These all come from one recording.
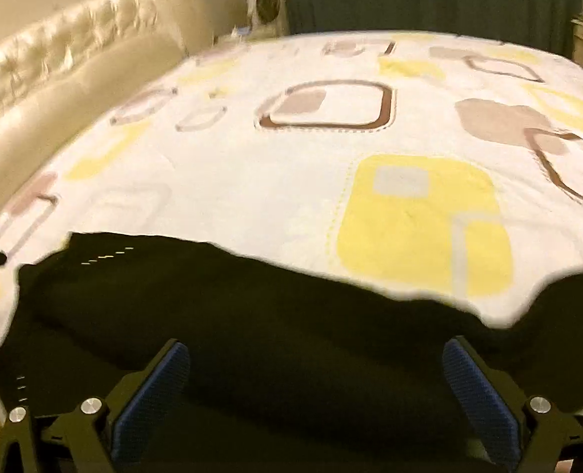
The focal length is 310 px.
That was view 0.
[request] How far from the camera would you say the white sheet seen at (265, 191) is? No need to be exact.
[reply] 37 centimeters.
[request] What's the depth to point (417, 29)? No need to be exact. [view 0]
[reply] 195 centimeters.
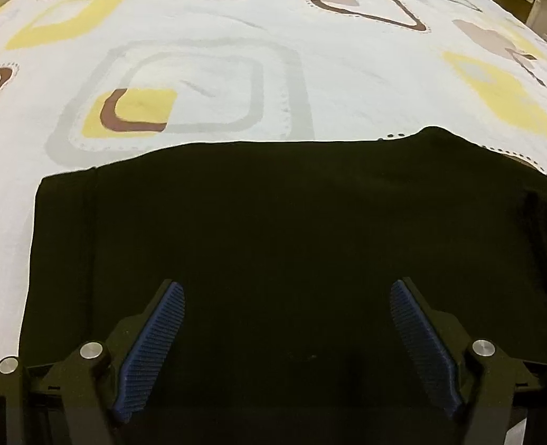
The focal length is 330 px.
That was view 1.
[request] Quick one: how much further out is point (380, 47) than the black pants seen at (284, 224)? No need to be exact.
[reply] 21 centimeters.
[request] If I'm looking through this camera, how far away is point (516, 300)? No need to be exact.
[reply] 17 centimeters.
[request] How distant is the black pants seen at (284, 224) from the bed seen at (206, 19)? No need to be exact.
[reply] 37 centimeters.
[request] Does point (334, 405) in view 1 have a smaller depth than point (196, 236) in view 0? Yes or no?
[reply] Yes.
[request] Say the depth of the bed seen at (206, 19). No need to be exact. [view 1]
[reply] 39 centimeters.
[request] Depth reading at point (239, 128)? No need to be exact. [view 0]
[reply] 53 centimeters.
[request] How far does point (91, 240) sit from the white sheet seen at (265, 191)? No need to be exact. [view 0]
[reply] 26 centimeters.
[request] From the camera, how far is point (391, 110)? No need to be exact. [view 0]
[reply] 47 centimeters.
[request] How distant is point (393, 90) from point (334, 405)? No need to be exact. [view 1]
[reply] 32 centimeters.
